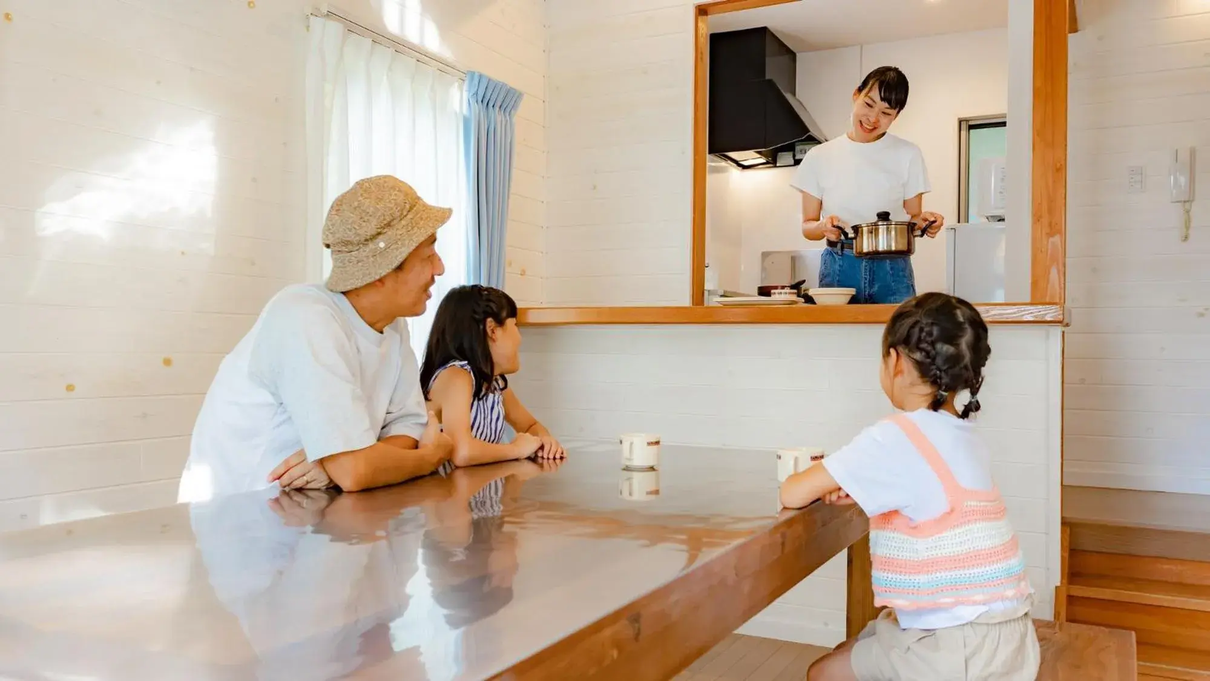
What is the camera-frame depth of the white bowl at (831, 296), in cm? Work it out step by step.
Edge pixels: (808, 293), (855, 293)
Physical size parallel to the image plane: about 15.9 cm
Apparent size = 855 - 808 = 47 px
Focal length: about 930 px
Distance from the camera = focal length * physical size / apparent size = 930 * 15.9 / 47 = 314.6 cm
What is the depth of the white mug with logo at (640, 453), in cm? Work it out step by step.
Edge pixels: (620, 445), (660, 445)
Physical size parallel to the image plane: about 8.0 cm
Apparent size = 660 - 620 = 40 px
Distance from the camera = focal length * physical size / apparent size = 930 * 8.0 / 40 = 186.0 cm
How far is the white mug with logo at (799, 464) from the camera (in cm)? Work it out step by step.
Edge pixels: (776, 456), (824, 456)
Physical size parallel to the image plane: about 8.7 cm
Apparent size = 824 - 776 = 48 px
Distance from the camera = focal length * physical size / apparent size = 930 * 8.7 / 48 = 168.6 cm
